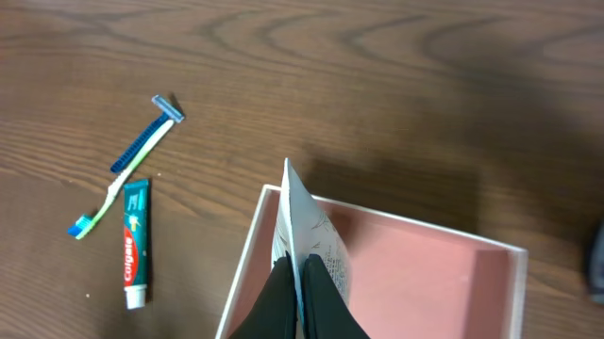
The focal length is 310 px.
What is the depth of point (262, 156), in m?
0.36
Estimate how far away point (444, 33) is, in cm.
35.2
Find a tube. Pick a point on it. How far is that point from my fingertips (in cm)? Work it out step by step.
Where the fingertips would meet: pixel (298, 280), depth ≈ 9.5 cm
Tube: pixel (135, 188), depth ≈ 37.3 cm
Forward = object depth - fingertip depth = 37.3 - 9.5 = 27.8 cm
Right of the fingertips ≈ -20.0 cm
Down from the fingertips ≈ -0.9 cm
Distance = √(forward² + right² + down²) = √(27.8² + (-20.0)² + (-0.9)²) = 34.3 cm
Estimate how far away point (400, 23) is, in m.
0.37
